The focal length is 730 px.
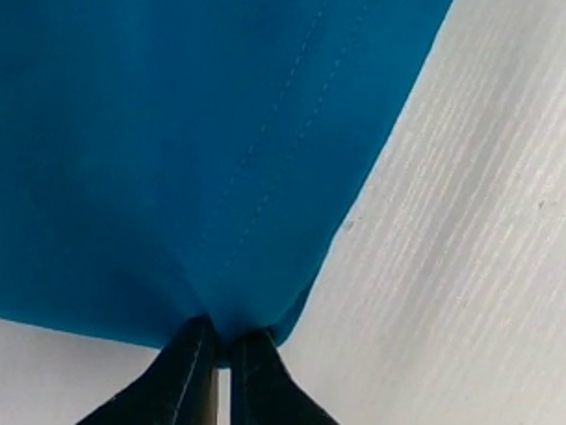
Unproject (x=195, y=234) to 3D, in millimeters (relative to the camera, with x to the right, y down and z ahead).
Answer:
(-19, 5, 156)

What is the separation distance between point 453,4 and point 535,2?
0.069 feet

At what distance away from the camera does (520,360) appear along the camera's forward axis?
210mm

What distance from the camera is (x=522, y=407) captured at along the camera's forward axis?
217mm

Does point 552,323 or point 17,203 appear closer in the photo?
point 17,203

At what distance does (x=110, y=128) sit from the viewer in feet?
0.479

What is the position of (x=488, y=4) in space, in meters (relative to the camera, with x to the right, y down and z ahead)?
(0.045, -0.046, 0.165)

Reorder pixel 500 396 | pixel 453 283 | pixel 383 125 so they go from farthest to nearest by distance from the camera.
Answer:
pixel 500 396 > pixel 453 283 > pixel 383 125

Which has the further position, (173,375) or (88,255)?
(88,255)

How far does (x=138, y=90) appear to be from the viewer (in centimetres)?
14.6

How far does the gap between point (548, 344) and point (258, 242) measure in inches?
3.99

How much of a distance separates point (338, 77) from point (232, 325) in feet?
0.192

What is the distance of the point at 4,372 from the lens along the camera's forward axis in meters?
0.157

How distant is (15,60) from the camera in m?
0.137

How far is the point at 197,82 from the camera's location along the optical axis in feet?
0.489

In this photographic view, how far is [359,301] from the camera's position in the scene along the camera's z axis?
0.183 meters

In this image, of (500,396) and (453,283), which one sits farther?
(500,396)

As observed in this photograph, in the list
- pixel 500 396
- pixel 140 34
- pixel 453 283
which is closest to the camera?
pixel 140 34

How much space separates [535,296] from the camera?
0.663 ft

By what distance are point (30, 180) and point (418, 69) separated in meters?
0.087

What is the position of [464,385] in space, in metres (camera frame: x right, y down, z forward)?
(0.052, 0.049, 0.206)

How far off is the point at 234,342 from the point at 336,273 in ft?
0.124

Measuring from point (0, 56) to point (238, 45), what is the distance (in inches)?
1.82
